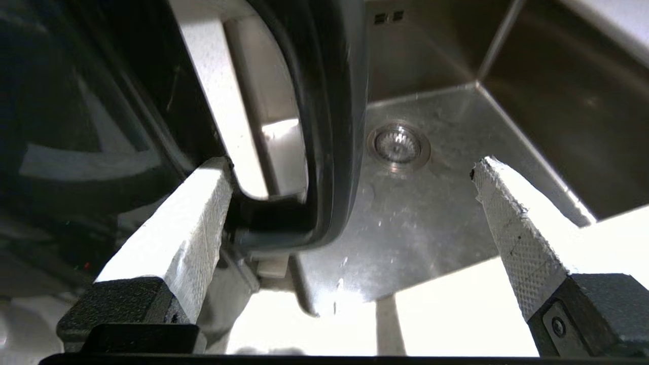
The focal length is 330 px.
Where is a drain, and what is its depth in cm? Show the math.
Location: (397, 143)
Edge pixels: (377, 128), (422, 165)
Apparent span = √((422 − 377)² + (165 − 128)²) = 58 px
Actual span ≈ 11.1 cm
Depth = focal length × actual span ÷ apparent span = 330 × 11.1 ÷ 58 = 63.2 cm
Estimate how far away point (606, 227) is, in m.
0.272
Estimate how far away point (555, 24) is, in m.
0.518
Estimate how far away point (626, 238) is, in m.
0.267
